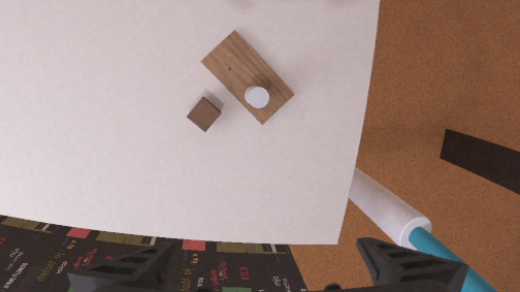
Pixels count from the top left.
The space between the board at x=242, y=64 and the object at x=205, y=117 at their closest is 3.2 cm.
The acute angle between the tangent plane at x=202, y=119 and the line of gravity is 90 degrees.
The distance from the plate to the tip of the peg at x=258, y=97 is 5.8 cm.
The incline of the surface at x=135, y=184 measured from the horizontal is 0 degrees.
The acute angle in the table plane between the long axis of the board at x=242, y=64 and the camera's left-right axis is 47 degrees.
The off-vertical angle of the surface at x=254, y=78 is 90 degrees.
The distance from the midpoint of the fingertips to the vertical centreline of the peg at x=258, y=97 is 5.6 cm.
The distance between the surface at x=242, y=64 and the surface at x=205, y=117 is 10.4 cm.
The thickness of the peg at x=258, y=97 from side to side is 3.1 cm.
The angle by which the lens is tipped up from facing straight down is 15 degrees.
